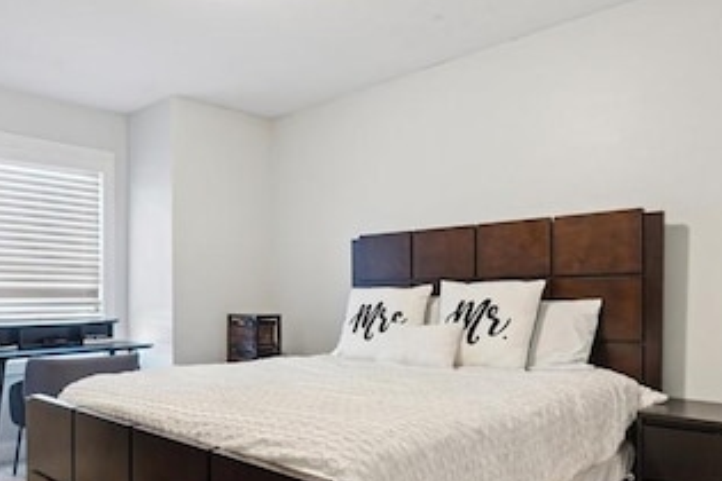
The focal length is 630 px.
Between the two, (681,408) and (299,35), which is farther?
(299,35)

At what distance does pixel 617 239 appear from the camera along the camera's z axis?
3222mm

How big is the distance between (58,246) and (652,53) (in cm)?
367

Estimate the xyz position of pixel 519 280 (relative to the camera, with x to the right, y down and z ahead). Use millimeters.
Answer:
(786, 225, 3504)

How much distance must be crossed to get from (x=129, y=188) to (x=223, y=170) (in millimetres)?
753

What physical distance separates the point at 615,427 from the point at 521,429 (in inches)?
31.6

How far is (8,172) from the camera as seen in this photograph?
397 cm

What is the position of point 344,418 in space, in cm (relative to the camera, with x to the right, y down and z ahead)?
(-6, 52, 183)

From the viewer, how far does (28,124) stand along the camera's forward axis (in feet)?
13.4

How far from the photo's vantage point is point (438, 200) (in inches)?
158

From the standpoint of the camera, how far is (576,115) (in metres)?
3.55

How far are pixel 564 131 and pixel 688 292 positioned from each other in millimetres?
989

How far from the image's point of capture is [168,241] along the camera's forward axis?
431 centimetres

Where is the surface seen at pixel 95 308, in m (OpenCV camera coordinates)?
(-1.99, 0.50, 4.41)

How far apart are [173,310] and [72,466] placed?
7.08 ft

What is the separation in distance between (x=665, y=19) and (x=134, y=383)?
2.88 meters

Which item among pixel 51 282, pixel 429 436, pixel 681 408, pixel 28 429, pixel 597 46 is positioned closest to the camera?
pixel 429 436

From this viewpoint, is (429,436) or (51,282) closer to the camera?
(429,436)

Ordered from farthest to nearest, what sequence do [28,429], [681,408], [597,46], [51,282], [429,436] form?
[51,282], [597,46], [681,408], [28,429], [429,436]

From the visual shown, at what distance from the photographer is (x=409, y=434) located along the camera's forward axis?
1695mm

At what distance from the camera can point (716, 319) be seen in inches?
121

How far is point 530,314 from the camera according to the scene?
324 centimetres

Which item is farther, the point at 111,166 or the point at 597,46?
the point at 111,166
